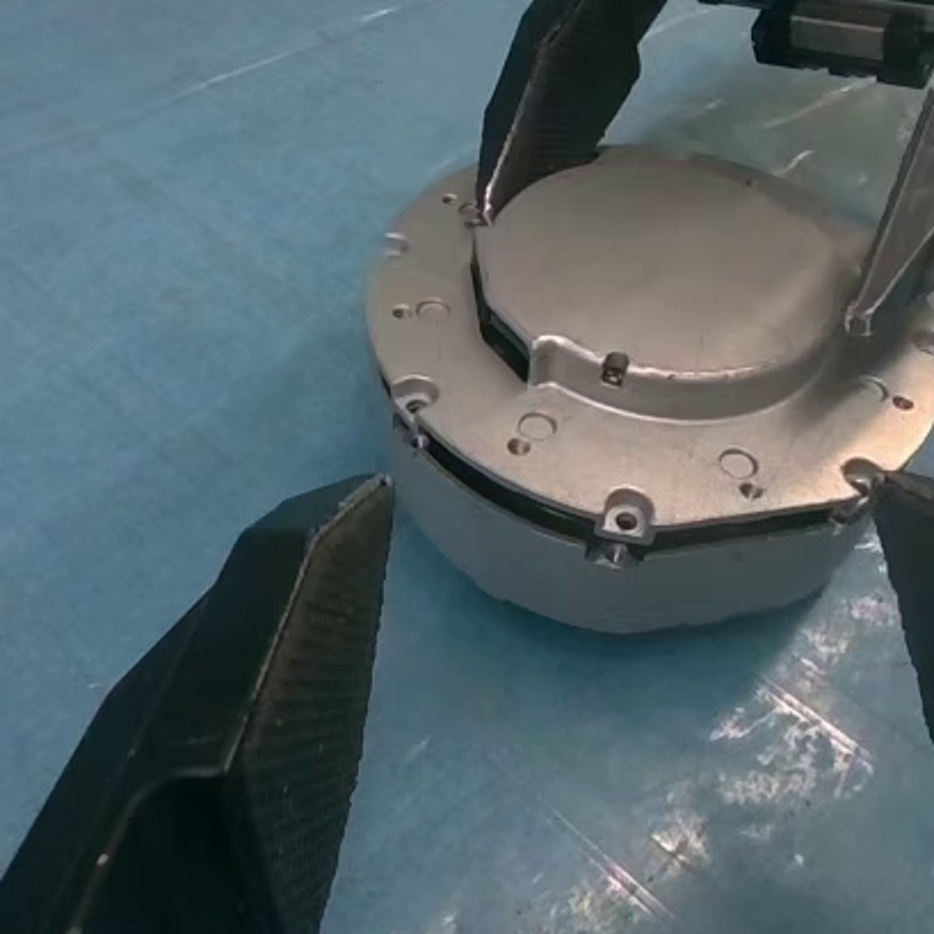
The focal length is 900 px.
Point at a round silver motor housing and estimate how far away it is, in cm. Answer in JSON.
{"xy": [638, 416], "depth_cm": 13.1}
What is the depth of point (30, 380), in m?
0.18
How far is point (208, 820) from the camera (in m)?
0.06
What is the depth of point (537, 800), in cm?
13.7
